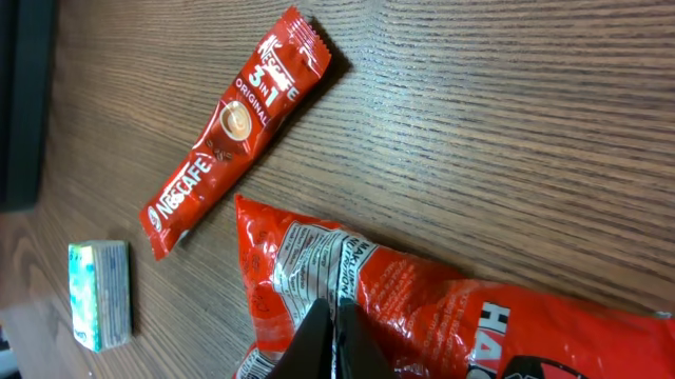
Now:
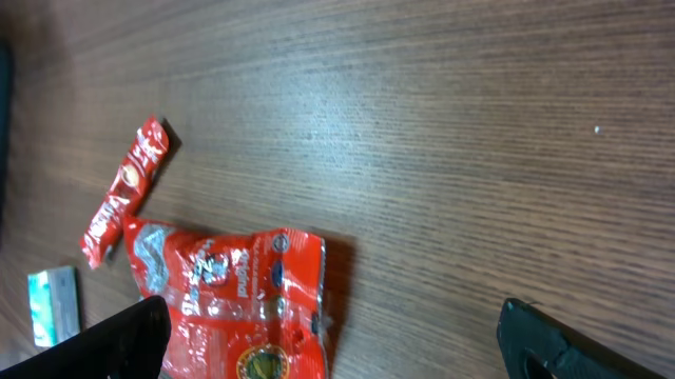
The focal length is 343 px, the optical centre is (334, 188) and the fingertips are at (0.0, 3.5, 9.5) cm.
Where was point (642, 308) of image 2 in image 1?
out of view
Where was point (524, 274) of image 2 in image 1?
out of view
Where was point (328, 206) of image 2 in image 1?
out of view
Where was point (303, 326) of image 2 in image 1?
out of view
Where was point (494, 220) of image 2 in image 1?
out of view
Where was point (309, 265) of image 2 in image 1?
out of view
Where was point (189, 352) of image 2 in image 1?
out of view
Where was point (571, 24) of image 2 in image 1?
out of view
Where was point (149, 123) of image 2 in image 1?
[286, 24]
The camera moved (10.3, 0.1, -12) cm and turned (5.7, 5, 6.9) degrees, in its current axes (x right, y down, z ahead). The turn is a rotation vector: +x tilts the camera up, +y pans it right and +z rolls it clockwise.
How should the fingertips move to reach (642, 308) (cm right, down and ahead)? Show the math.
In image 1: out of view, so can't triangulate
Depth: about 11.5 cm
Right of the camera: about 10.5 cm
Down from the camera: about 4.1 cm
Offset = (right, down, depth) - fingertips = (10.5, 4.1, 11.5) - (0.0, 3.5, 9.5) = (10.5, 0.6, 2.0) cm
Is that point where the fingertips would close? no
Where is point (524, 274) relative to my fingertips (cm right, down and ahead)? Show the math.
In image 1: out of view, so can't triangulate
Depth: about 13.4 cm
Right of the camera = (x - centre x) * depth / focal length = (524 - 334) * 13.4 / 343 = 7.4 cm
Down from the camera = (y - centre y) * depth / focal length = (274 - 188) * 13.4 / 343 = 3.4 cm
Offset = (right, down, depth) - fingertips = (7.4, 3.4, 13.4) - (0.0, 3.5, 9.5) = (7.4, -0.1, 3.9) cm
Is that point where the fingertips would close? no
